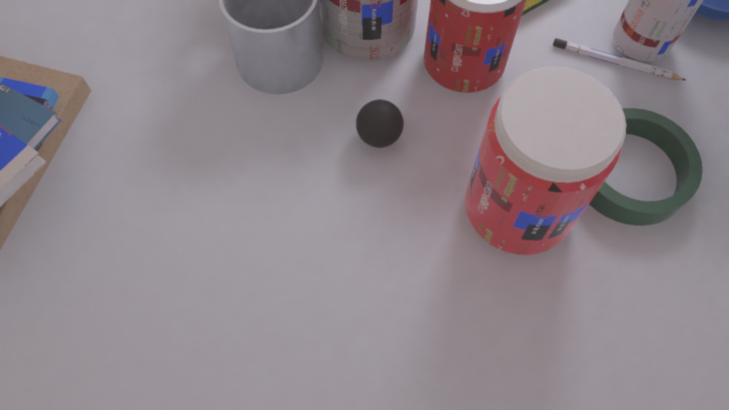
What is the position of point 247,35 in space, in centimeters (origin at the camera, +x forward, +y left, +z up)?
(51.4, 9.1, 13.3)

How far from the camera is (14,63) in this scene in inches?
22.36

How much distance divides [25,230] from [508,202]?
376 mm

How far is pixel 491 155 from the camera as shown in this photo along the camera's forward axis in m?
0.431

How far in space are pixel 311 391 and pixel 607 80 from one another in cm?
37.2

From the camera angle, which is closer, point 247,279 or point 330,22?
point 247,279

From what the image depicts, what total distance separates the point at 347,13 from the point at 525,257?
24.4 centimetres

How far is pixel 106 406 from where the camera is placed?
0.465 metres

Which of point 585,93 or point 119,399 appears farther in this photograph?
point 119,399

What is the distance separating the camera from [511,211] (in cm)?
45.3

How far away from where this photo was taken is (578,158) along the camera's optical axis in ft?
1.312

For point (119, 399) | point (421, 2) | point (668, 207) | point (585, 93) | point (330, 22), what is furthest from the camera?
point (421, 2)

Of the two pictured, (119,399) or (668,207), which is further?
(668,207)

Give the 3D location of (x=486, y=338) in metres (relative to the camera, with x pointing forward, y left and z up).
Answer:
(0.486, -0.091, -0.098)

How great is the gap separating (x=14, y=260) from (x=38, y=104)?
124 mm

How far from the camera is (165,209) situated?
53.2 centimetres

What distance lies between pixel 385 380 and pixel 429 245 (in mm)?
111

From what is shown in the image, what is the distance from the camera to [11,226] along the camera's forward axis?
0.522 m

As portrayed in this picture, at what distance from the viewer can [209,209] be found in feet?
1.745

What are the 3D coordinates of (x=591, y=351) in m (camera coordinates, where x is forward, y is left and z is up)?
(0.482, -0.166, -0.108)

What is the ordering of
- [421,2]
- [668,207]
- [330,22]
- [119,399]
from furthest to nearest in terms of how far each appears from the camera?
[421,2]
[330,22]
[668,207]
[119,399]

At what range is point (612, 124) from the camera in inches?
16.15

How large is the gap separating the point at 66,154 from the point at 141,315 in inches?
6.37
